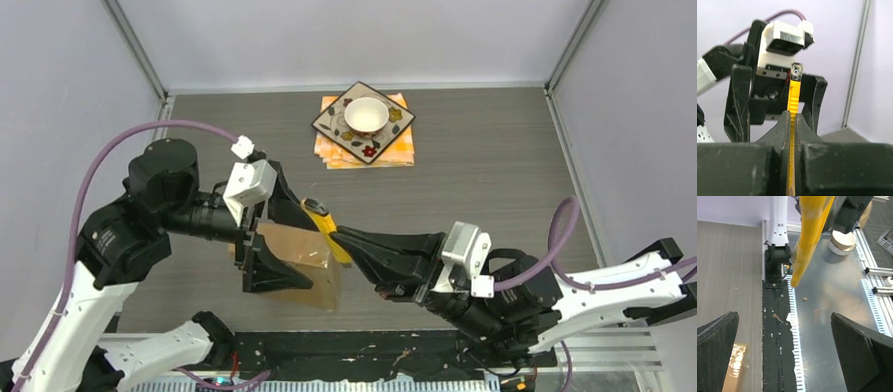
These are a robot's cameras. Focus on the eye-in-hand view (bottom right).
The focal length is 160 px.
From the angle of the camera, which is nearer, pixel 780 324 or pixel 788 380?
pixel 788 380

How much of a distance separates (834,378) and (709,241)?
0.724 meters

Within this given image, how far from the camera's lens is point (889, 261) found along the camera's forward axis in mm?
2312

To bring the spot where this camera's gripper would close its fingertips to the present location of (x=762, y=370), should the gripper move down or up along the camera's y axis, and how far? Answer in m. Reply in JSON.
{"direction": "down", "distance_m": 0.215}

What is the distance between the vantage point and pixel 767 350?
0.516 meters

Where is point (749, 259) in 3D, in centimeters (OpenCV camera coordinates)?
(-19.5, -14.9, 67.6)

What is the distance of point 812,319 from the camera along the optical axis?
0.611m

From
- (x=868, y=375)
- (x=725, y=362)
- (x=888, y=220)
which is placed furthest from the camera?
(x=888, y=220)

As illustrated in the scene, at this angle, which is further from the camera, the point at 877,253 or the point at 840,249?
the point at 877,253

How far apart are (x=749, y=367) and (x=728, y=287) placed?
0.293 m

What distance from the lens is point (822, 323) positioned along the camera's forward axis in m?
0.612

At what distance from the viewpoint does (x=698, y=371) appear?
0.264ft

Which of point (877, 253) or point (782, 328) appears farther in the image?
point (877, 253)

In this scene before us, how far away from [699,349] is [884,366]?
89 millimetres

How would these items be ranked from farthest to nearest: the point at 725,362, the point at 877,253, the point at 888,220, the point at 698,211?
the point at 888,220
the point at 877,253
the point at 698,211
the point at 725,362

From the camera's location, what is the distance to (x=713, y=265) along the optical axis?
61.9cm

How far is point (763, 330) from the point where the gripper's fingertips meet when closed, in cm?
42.1

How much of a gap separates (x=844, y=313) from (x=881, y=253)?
6.821 feet

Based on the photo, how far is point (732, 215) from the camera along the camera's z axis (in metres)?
0.753

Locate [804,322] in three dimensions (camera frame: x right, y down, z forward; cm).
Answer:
(3.3, 10.5, 59.5)

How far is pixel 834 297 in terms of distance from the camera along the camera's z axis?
2.252 ft

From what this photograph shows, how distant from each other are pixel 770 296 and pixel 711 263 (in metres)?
0.275

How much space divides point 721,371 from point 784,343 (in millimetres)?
445

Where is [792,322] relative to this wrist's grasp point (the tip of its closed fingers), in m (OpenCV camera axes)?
(0.000, 0.086, 0.434)

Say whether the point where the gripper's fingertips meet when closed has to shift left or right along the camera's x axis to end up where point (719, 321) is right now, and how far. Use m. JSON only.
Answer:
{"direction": "left", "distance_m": 0.043}

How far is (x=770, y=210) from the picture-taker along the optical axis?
1.603ft

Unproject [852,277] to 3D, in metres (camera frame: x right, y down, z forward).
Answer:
(0.273, -0.076, 0.771)
